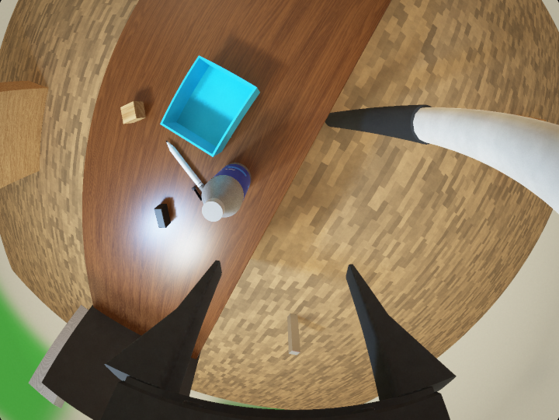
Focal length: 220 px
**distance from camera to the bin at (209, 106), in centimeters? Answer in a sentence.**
From where the picture was taken, the bin at (209, 106) is about 37.9 centimeters away.

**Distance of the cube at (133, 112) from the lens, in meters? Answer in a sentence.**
The cube at (133, 112) sits 0.342 meters from the camera.

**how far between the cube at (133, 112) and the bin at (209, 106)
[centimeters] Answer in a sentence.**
The straight-line distance between the cube at (133, 112) and the bin at (209, 106) is 16.6 centimeters.

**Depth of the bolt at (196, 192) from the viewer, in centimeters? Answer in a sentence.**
The camera is separated from the bolt at (196, 192) by 44.6 centimeters.

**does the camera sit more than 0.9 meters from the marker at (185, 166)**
Nope

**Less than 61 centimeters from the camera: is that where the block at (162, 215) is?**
Yep

